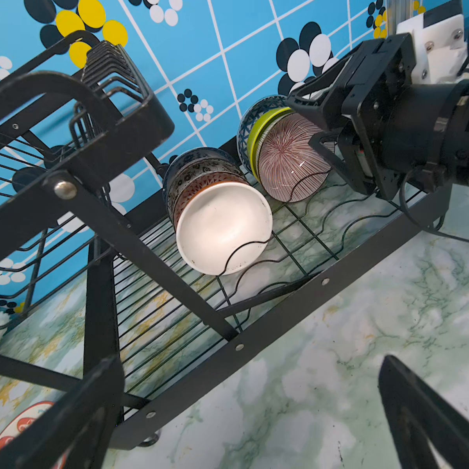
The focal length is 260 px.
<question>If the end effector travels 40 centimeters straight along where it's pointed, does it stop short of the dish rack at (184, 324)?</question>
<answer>No</answer>
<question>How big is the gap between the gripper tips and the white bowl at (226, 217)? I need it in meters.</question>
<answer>approx 0.266 meters</answer>
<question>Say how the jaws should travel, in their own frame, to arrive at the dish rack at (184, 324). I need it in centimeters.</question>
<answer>Shift 7.9 centimeters left, 18.0 centimeters down and 18.7 centimeters forward.</answer>
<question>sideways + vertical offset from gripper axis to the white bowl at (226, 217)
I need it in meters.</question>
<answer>You'd move 0.025 meters left and 0.067 meters down.</answer>
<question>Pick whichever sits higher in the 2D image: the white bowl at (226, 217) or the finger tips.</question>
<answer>The white bowl at (226, 217) is higher in the 2D image.</answer>
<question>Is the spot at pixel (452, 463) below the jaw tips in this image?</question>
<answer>Yes.</answer>
